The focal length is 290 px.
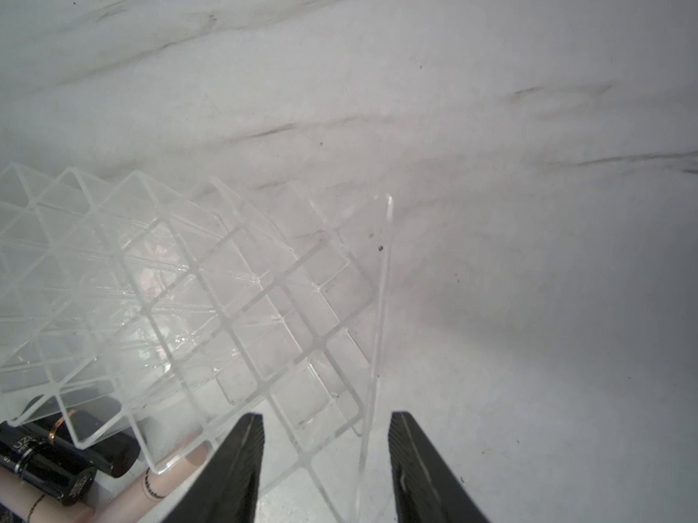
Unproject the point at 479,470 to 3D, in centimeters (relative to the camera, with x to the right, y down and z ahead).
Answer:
(6.6, 10.0, 15.5)

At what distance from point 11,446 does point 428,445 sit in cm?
26.1

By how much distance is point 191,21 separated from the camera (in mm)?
223

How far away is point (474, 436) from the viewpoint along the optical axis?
15.8 centimetres

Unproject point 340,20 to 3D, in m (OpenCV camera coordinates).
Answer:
(-0.007, -0.158, 0.206)

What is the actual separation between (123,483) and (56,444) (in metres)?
0.046

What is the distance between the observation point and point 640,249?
6.41 inches

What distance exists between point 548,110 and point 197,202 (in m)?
0.226

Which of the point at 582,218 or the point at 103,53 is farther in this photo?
the point at 103,53

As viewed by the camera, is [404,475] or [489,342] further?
[489,342]

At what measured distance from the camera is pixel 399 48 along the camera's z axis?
197 mm

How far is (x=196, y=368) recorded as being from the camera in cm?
18.0

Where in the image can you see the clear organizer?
[172,290]

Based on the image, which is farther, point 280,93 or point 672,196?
point 280,93

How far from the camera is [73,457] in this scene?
171 mm

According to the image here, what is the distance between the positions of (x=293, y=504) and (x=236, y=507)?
0.399 feet

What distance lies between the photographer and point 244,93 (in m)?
0.207

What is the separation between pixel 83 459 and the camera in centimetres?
16.6
